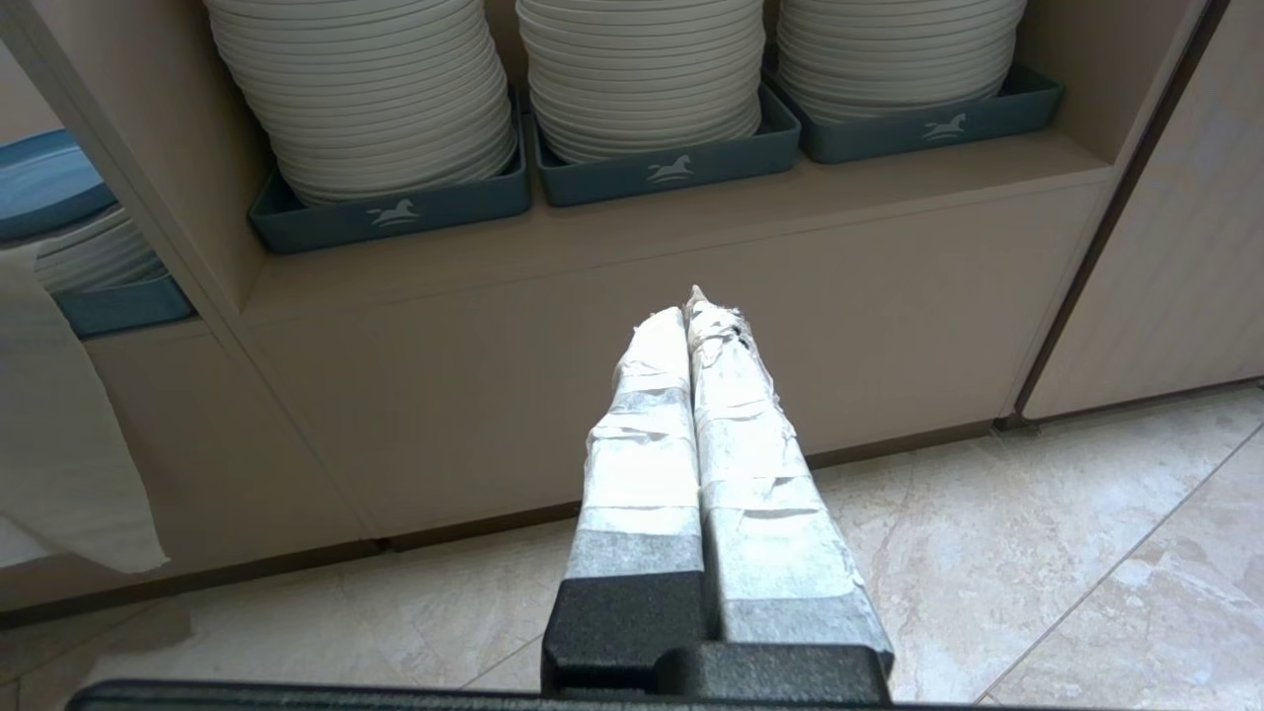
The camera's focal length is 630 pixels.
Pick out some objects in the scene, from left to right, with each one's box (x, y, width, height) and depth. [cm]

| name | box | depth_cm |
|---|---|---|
| blue plate | [0, 130, 116, 115] | 55.9 |
| white cloth | [0, 244, 167, 329] | 59.6 |
| blue rectangular tray | [53, 275, 142, 64] | 52.0 |
| blue rectangular tray | [248, 93, 282, 161] | 57.9 |
| blue rectangular tray | [533, 86, 268, 120] | 60.9 |
| blue rectangular tray | [764, 65, 300, 99] | 61.7 |

